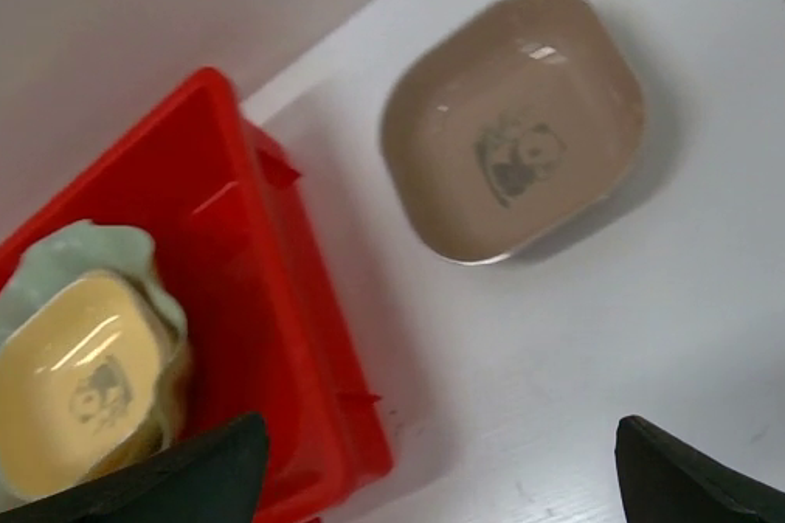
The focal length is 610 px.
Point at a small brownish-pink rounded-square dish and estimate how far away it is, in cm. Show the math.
Position in the image: (515, 123)
Endpoints: (399, 194), (621, 55)
Size in the image = √((621 - 399)² + (194 - 55)²) = 262 px
True size ≈ 14.3 cm
Depth = focal length × true size / size in the image = 610 × 14.3 / 262 = 33.3 cm
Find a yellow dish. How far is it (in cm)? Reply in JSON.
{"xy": [67, 405], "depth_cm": 45.1}
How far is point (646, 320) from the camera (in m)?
0.318
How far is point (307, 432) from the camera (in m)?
0.393
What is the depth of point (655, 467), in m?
0.119
